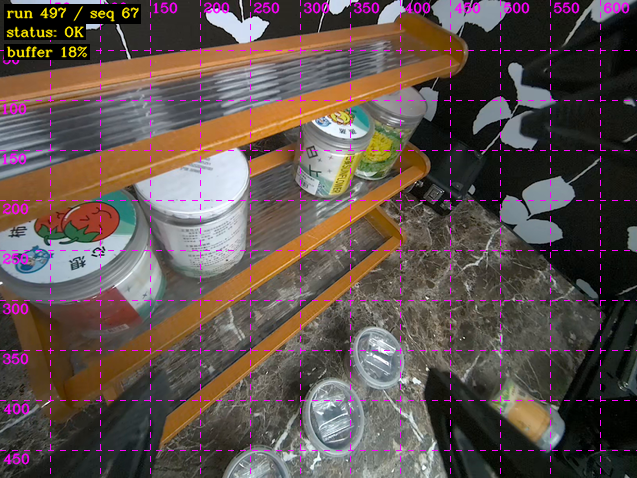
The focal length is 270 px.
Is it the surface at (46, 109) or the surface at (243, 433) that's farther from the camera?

It would be the surface at (243, 433).

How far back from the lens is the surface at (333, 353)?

Roughly 0.404m from the viewpoint.

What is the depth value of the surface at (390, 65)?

Roughly 0.288m from the viewpoint.

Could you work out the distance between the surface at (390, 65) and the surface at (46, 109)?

Roughly 0.295m.

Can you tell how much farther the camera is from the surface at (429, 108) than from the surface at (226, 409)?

0.435m farther.

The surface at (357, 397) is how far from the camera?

0.319m.

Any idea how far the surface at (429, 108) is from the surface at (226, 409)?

Around 0.815m, point to point.

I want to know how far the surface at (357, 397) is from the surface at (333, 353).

I'd say 0.090m.

